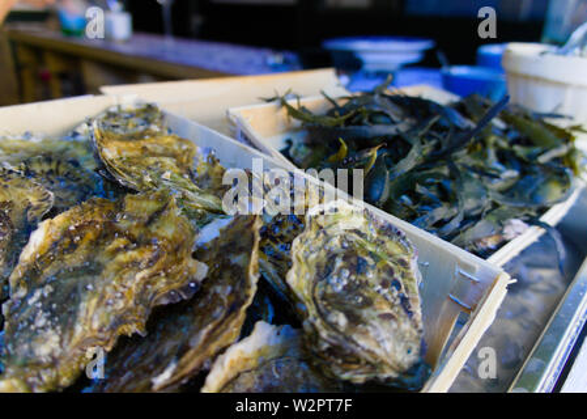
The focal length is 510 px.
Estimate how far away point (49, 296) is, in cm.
49.6
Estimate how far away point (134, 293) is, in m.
0.508
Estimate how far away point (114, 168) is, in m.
0.613
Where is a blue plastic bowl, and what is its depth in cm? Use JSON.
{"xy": [475, 81], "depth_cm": 114.2}
